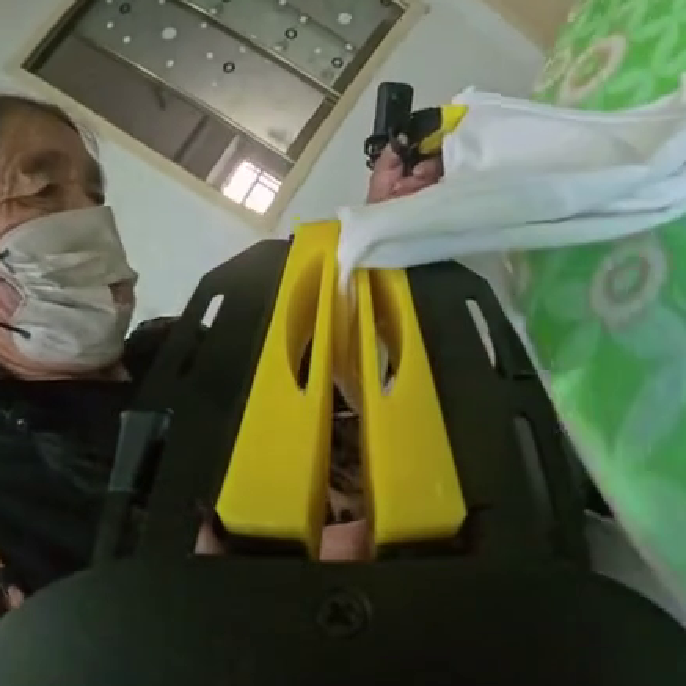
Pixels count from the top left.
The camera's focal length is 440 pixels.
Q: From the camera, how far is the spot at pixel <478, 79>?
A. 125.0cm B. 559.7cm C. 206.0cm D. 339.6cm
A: C
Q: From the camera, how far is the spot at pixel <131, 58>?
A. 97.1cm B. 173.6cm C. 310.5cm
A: B
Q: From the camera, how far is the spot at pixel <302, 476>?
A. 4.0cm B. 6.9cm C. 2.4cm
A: B
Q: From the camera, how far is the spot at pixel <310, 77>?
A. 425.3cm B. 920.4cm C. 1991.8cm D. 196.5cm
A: D
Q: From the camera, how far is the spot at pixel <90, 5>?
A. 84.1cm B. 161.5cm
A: B
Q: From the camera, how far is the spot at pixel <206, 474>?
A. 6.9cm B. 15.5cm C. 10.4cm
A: A
